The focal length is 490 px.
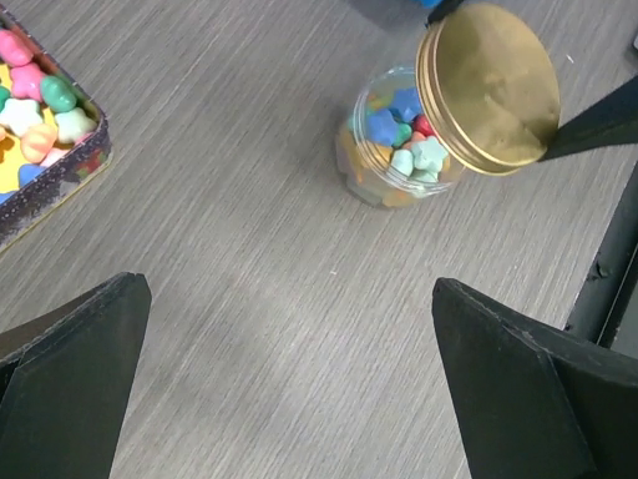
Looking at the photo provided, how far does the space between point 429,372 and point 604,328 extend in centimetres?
16.7

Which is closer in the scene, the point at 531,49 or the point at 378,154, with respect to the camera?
the point at 531,49

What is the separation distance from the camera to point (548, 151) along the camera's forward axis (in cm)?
24.5

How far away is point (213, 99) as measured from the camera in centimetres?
32.4

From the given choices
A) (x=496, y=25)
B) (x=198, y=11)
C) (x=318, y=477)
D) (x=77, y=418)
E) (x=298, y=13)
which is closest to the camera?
(x=77, y=418)

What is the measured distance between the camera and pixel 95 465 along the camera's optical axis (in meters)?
0.109

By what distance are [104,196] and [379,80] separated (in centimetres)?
18.5

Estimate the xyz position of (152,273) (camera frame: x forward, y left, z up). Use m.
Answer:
(0.297, 0.102, -0.021)

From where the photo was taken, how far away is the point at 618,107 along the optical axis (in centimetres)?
22.2

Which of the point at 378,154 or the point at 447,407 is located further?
the point at 447,407

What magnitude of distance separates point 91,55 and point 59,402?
10.96 inches

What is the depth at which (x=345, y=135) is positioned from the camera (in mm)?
313

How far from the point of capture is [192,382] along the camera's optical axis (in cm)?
29.5

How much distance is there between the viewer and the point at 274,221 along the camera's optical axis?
12.76 inches

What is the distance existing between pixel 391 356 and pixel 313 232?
0.098 m

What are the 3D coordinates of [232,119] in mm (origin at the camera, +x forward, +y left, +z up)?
(326, 59, 81)

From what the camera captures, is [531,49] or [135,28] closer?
[531,49]

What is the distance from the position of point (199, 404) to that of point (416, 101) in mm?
232

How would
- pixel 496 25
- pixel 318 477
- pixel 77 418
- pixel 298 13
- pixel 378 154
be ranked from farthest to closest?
pixel 298 13, pixel 318 477, pixel 378 154, pixel 496 25, pixel 77 418

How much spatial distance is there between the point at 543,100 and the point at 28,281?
0.981 feet

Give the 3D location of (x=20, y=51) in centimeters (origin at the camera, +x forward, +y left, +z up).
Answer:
(27.0, 17.2, 10.8)

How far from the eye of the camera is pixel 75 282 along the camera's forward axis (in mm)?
284

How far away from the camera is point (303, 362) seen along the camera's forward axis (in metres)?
0.316
